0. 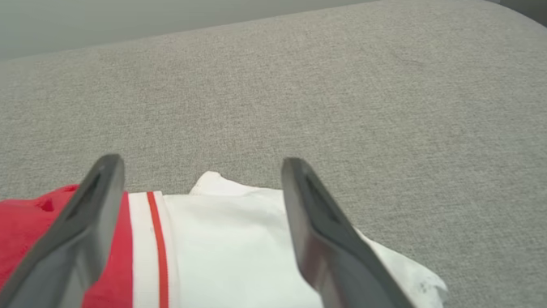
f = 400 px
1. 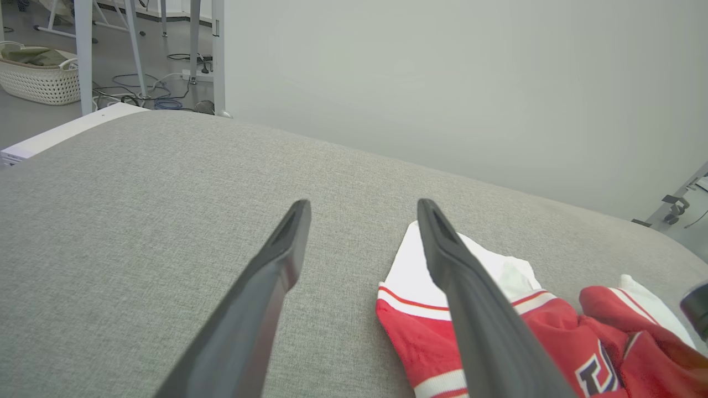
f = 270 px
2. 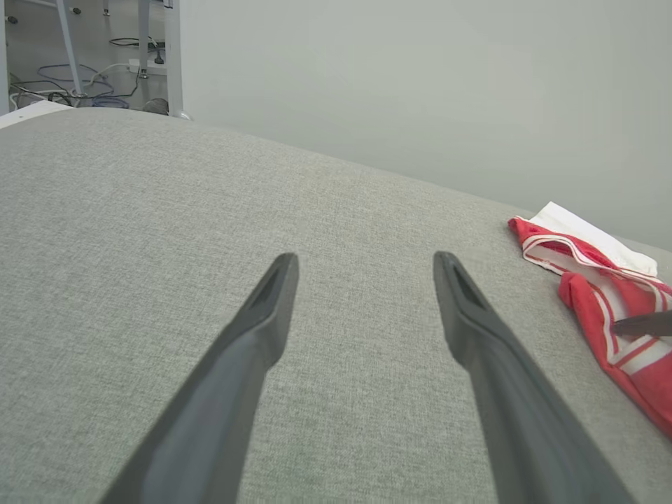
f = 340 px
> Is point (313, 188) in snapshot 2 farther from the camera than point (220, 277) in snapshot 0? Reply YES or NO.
YES
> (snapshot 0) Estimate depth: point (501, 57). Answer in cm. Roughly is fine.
34 cm
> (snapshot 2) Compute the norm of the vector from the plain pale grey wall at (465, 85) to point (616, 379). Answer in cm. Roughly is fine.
48 cm
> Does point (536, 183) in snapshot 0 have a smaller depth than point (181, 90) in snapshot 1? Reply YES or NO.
YES
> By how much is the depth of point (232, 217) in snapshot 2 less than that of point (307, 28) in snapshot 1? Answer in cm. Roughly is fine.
30 cm
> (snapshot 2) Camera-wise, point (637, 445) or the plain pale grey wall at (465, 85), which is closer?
Point (637, 445)
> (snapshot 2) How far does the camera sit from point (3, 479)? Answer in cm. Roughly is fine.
13 cm
